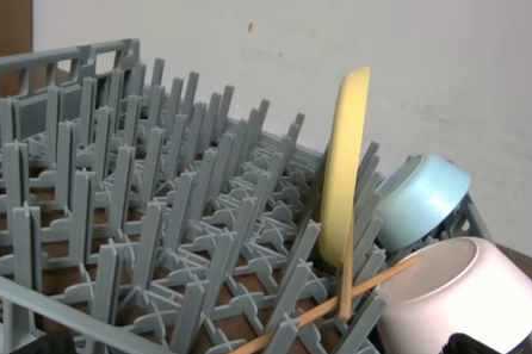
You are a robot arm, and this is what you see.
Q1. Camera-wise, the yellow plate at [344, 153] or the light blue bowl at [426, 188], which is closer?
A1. The yellow plate.

